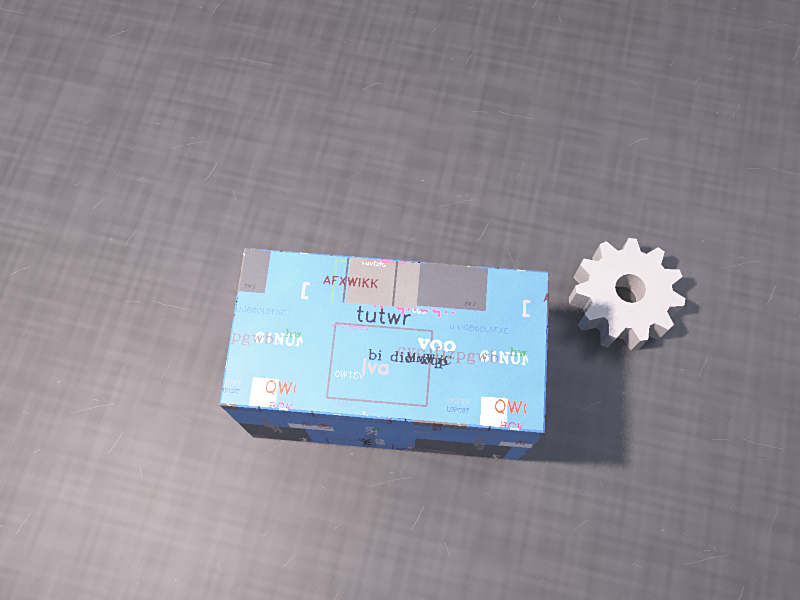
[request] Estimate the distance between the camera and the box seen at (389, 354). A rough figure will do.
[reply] From the look of it, the box seen at (389, 354) is 0.34 m from the camera.
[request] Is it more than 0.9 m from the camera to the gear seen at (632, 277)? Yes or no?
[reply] no
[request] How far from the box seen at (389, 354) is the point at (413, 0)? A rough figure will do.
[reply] A string stretched from the point at (413, 0) to the box seen at (389, 354) would measure 0.25 m.
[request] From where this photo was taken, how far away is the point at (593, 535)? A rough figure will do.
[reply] From where the picture was taken, the point at (593, 535) is about 0.39 m away.
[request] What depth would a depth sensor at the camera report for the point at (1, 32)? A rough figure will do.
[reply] Looking through the camera, the point at (1, 32) is about 0.48 m away.
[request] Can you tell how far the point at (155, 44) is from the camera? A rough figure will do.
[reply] Relative to the camera, the point at (155, 44) sits at a depth of 0.48 m.
